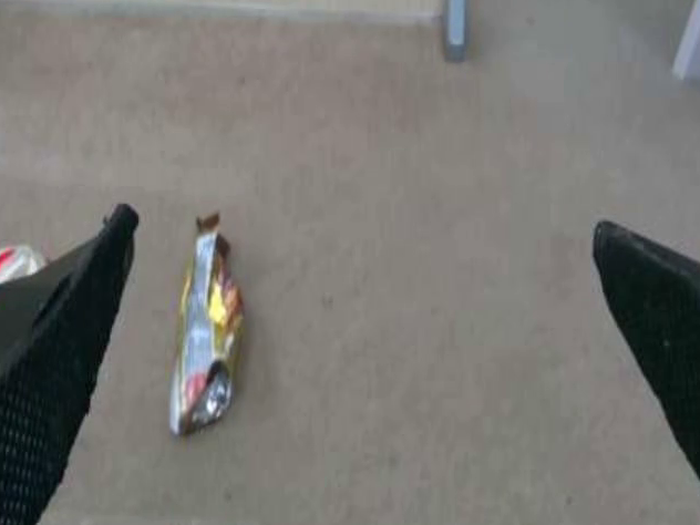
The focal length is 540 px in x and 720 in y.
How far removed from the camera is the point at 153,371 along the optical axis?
53.8 centimetres

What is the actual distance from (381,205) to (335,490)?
320 millimetres

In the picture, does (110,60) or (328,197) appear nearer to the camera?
(328,197)

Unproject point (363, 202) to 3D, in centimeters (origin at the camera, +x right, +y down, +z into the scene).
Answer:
(1.8, -5.9, 71.8)

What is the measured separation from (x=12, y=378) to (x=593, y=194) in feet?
2.544

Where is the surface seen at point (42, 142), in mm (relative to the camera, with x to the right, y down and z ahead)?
(-451, -132, 773)

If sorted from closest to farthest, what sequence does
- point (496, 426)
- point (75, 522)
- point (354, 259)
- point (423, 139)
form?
1. point (75, 522)
2. point (496, 426)
3. point (354, 259)
4. point (423, 139)

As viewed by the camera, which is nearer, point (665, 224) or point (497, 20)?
point (665, 224)

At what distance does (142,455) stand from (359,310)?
0.809 ft

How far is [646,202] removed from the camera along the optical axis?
742 millimetres

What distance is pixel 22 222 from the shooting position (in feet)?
2.185

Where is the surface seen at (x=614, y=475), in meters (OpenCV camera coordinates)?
(0.234, 0.142, 0.493)

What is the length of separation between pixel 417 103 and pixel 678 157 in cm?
38.7

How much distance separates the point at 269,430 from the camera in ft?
1.655

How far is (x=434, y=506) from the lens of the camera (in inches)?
18.37

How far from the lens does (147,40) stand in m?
0.979

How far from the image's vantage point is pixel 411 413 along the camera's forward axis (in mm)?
522

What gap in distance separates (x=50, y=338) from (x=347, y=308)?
0.521 meters

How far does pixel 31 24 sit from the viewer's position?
3.301 feet

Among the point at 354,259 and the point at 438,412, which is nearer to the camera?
the point at 438,412

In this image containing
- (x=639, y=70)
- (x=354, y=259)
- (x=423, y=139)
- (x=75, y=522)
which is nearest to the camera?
(x=75, y=522)

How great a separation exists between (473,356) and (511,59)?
0.569 metres

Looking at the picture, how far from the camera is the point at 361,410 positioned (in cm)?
52.1
